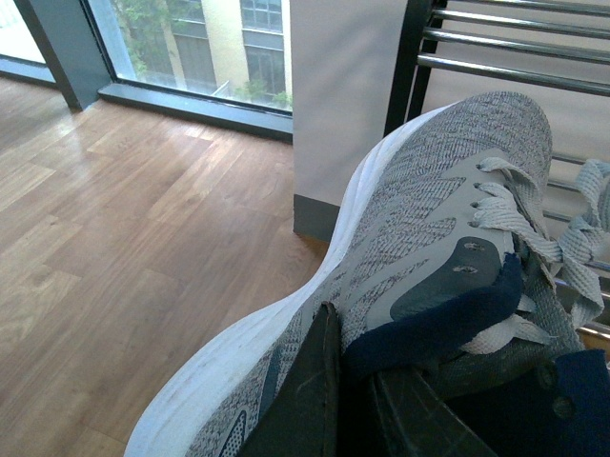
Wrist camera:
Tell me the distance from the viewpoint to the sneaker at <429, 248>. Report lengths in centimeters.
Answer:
Estimated at 9.4 cm.
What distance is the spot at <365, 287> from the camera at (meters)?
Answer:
Maybe 0.090 m.
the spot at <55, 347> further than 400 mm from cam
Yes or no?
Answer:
yes
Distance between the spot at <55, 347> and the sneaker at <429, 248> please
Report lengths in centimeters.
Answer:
That's roughly 86.8 cm.
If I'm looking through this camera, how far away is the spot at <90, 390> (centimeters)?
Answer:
Approximately 68.8 cm.
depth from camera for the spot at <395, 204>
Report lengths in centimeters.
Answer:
It's roughly 12.7 cm from the lens.
